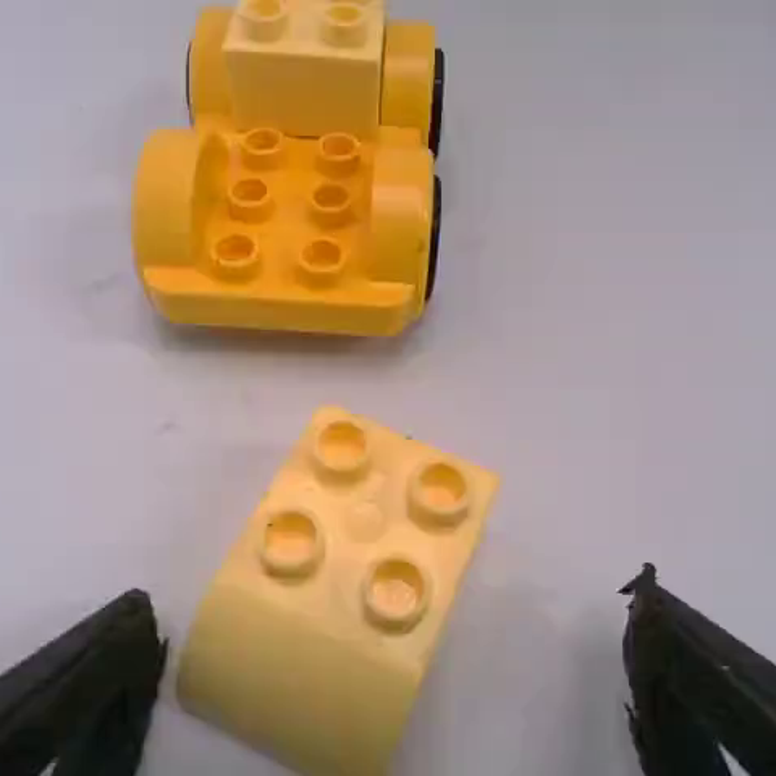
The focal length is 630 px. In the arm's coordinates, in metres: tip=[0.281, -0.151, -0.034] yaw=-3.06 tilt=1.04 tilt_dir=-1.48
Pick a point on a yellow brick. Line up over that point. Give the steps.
Yellow brick: at (317, 629)
Spot straight below the gripper: (393, 623)
Error right in the picture ≈ -0.010 m
Error up in the picture ≈ -0.004 m
Picture right, in the arm's axes = (cos(yaw), sin(yaw)) = (cos(-3.06), sin(-3.06)) = (-0.997, -0.082)
Picture up, in the arm's axes = (-sin(yaw), cos(yaw)) = (0.082, -0.997)
Move = error right × picture right + error up × picture up = -0.010 × (-0.997, -0.082) + (-0.004) × (0.082, -0.997) = (0.010, 0.005) m
Target = tip + move = (0.281, -0.151) + (0.010, 0.005) = (0.291, -0.146) m
Length of the move = √(0.010² + 0.005²) = 0.011 m
Lined up to begin with (within 0.02 m)? 0.011 < 0.02, so yes
